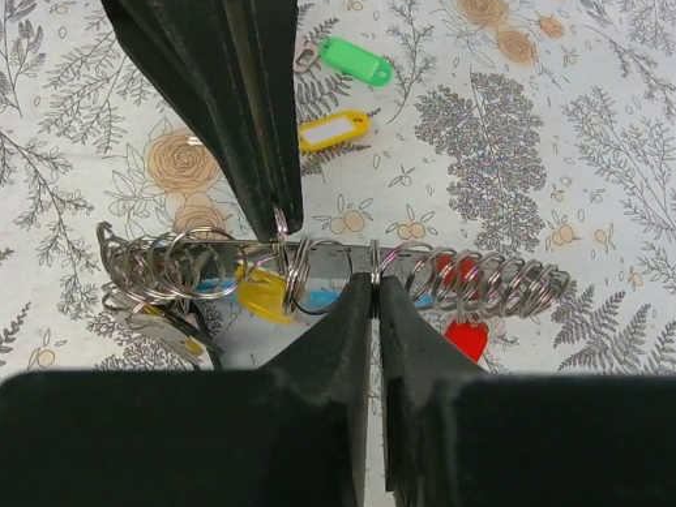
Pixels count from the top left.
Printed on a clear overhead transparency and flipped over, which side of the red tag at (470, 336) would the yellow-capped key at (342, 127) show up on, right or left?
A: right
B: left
A: right
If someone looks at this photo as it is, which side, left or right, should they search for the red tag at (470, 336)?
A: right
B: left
A: right
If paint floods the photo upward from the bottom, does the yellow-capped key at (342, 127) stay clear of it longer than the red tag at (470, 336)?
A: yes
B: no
A: yes
